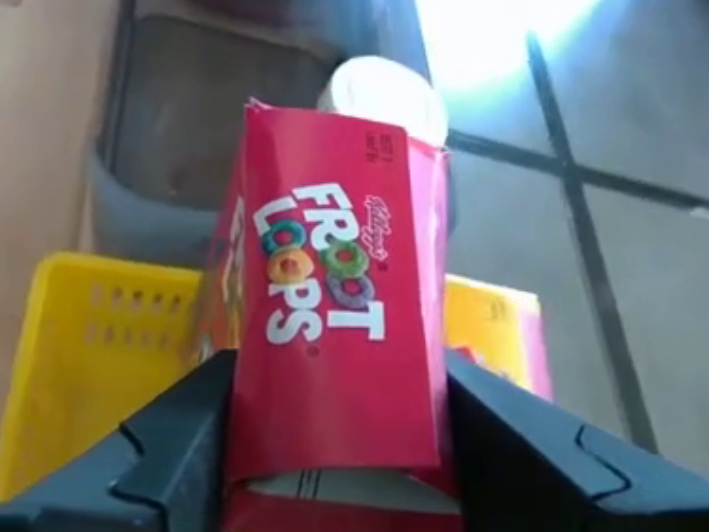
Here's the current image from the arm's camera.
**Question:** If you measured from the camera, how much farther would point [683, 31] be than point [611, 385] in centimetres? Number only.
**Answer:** 113.6

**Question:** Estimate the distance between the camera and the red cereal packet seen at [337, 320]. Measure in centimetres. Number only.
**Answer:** 8.9

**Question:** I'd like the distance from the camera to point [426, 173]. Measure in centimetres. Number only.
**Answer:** 10.8

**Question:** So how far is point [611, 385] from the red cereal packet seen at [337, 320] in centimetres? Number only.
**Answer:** 163.2

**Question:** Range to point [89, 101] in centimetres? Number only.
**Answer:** 29.5

